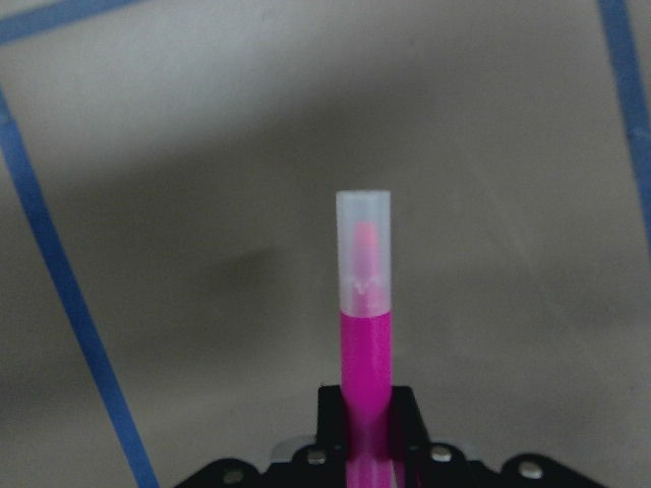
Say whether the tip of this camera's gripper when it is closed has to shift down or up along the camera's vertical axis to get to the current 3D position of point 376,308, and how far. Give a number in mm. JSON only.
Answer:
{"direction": "up", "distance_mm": 39}

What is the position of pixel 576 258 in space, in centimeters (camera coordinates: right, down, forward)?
(10.2, 0.5, 19.4)

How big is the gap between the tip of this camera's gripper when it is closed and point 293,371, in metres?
0.06

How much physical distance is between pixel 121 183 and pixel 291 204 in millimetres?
71

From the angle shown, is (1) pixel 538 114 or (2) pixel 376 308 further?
(1) pixel 538 114

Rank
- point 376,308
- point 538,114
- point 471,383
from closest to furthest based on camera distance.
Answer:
1. point 376,308
2. point 538,114
3. point 471,383

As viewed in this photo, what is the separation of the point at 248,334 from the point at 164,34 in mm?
127

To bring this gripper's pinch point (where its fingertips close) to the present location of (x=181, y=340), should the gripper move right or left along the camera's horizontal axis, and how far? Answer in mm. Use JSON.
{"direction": "left", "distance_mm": 77}

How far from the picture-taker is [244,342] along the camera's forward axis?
20.7 cm

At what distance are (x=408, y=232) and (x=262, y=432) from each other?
0.369 ft

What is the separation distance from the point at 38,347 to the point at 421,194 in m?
0.18

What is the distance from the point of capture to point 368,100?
0.18m

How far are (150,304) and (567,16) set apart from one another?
20.3 cm

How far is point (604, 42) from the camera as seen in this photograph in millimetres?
177

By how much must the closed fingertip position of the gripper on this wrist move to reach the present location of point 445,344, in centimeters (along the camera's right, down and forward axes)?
(3.8, -1.5, 4.3)

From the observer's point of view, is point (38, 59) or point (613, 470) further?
point (613, 470)

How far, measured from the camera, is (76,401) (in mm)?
216

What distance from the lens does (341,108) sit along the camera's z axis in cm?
18.6

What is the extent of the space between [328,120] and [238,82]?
3.8 cm

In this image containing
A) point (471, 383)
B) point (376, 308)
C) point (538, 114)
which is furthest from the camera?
point (471, 383)

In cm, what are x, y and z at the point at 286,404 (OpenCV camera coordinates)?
(-1.9, 7.1, 21.2)

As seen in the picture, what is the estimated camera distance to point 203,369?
0.691 ft

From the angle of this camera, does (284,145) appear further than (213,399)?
No

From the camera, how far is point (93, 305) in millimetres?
207

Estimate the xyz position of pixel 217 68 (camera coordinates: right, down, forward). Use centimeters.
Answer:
(-4.4, -7.0, 18.5)

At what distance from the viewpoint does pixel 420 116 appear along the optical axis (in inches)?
7.31

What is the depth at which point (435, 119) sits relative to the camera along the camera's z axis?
186mm
